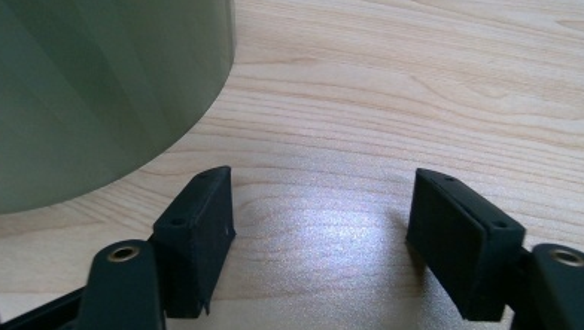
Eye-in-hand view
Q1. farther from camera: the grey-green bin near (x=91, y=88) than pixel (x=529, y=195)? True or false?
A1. False

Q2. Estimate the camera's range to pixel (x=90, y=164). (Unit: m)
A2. 0.093 m

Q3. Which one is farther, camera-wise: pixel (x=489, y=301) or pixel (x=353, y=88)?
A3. Pixel (x=353, y=88)

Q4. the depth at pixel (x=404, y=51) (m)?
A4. 0.152 m

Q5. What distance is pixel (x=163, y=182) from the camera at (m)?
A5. 0.117 m

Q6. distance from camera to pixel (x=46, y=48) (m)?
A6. 0.071 m

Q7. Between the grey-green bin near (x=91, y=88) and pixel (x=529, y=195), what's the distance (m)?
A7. 0.145 m

